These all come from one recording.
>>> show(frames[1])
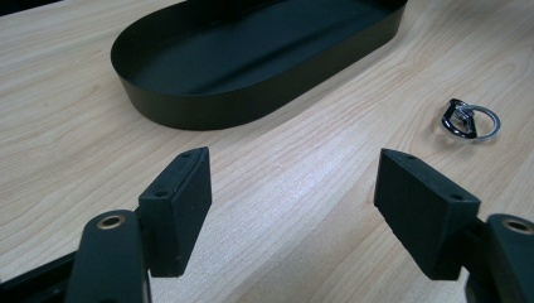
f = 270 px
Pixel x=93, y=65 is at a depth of 26 centimeters.
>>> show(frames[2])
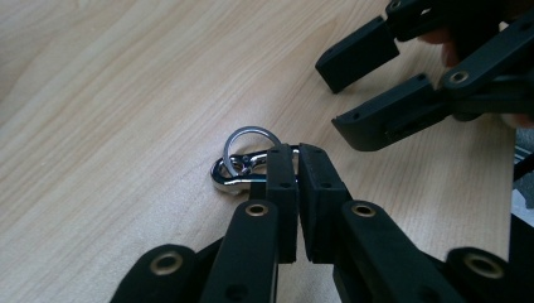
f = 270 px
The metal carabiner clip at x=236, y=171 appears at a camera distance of 11 centimeters.
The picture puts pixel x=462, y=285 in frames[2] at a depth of 5 centimeters.
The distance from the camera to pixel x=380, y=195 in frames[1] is 10 centimeters.
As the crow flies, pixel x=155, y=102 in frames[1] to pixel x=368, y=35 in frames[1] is 18 centimeters.
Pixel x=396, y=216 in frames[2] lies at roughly 12 centimeters from the camera.
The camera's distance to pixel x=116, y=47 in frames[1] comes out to 21 centimeters.
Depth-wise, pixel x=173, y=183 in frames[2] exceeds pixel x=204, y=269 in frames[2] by 6 centimeters.
